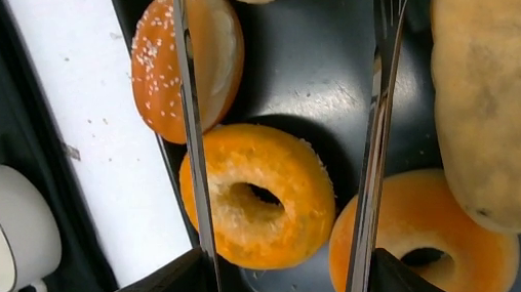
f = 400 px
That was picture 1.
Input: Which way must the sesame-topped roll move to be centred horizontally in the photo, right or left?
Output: Right.
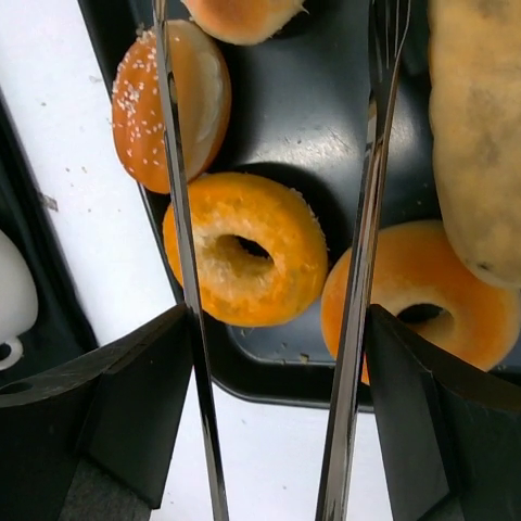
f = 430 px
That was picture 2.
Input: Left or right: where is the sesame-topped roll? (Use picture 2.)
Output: Left.
